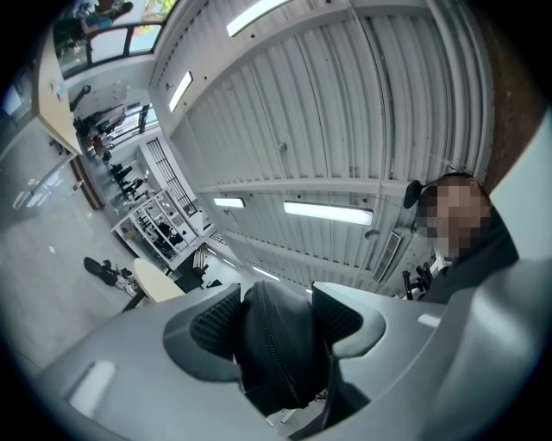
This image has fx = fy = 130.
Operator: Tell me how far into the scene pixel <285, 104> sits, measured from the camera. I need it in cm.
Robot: 132.1 centimetres
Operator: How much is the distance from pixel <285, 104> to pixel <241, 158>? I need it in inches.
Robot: 50.6 inches
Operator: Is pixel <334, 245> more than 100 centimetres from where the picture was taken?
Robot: yes
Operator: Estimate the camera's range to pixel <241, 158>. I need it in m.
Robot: 2.317 metres
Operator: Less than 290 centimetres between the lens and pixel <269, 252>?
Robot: no
